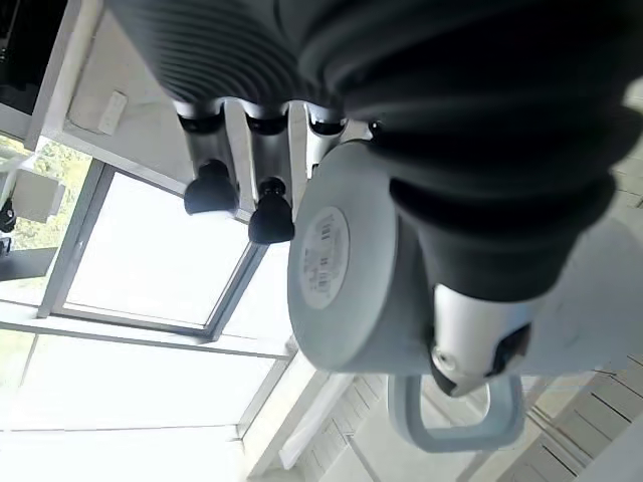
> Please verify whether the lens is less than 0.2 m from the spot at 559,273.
yes
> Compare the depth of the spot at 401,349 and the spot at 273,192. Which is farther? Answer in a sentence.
Of the spot at 401,349 and the spot at 273,192, the more distant from the viewpoint is the spot at 273,192.
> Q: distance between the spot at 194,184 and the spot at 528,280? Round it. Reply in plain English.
Straight-line distance, the spot at 194,184 to the spot at 528,280: 0.12 m.
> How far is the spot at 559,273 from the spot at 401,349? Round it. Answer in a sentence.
The segment joining the spot at 559,273 and the spot at 401,349 has a length of 0.05 m.
